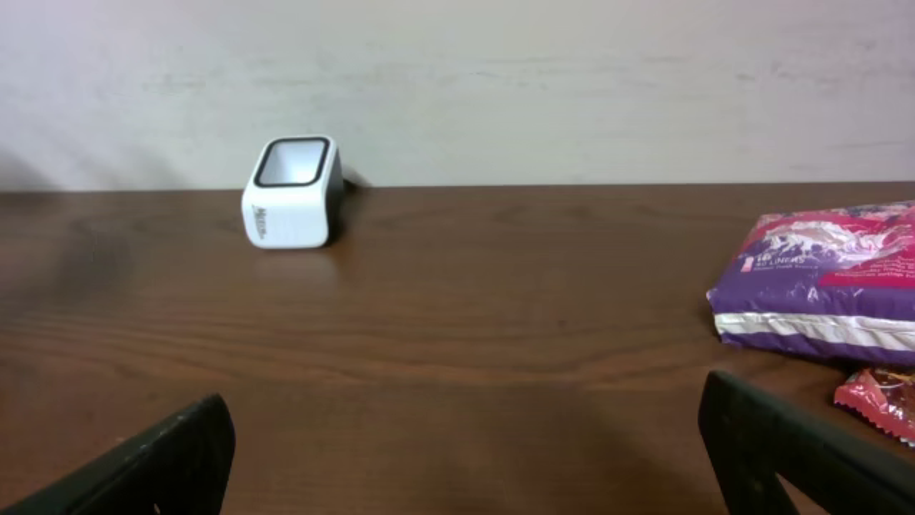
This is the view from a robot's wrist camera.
How big is the gap between the gripper tips and the purple packet at 811,298 in cm?
=> 29.3
How big is the gap between the gripper tips and the small red packet at 875,392 in cm?
=> 31.6
